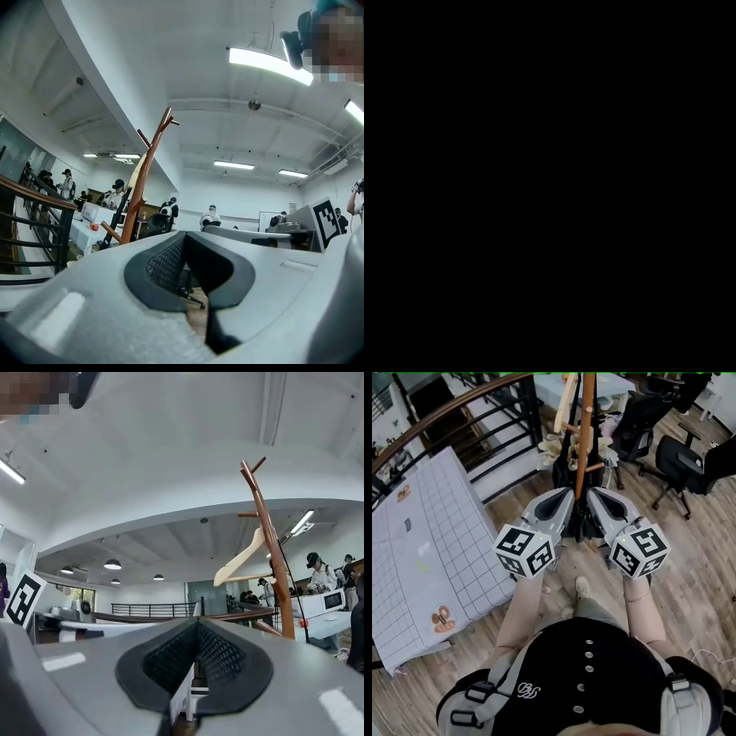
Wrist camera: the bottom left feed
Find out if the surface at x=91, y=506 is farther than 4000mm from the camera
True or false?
False
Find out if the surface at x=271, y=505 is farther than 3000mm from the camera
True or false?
False
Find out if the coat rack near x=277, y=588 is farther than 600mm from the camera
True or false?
False
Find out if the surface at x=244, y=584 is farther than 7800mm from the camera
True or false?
False
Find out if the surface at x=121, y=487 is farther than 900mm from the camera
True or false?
True
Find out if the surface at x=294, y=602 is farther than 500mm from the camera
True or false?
True
